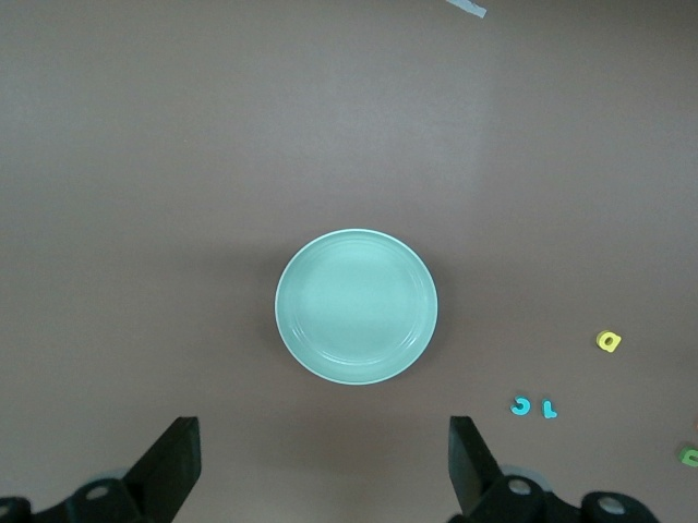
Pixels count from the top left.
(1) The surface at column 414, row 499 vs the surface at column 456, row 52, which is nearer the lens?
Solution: That would be the surface at column 456, row 52.
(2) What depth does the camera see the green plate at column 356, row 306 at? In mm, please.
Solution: I'd say 536 millimeters.
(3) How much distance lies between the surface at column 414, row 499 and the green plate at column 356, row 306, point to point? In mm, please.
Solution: Close to 296 millimeters.
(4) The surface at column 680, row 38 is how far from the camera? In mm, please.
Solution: Estimated at 478 millimeters.
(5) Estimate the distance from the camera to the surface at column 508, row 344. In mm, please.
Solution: Its depth is about 548 millimeters.
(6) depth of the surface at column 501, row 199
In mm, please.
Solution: The camera is 513 millimeters from the surface at column 501, row 199.
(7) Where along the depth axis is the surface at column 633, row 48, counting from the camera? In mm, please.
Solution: Its depth is about 480 millimeters.
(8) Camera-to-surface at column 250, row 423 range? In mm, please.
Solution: Roughly 571 millimeters.
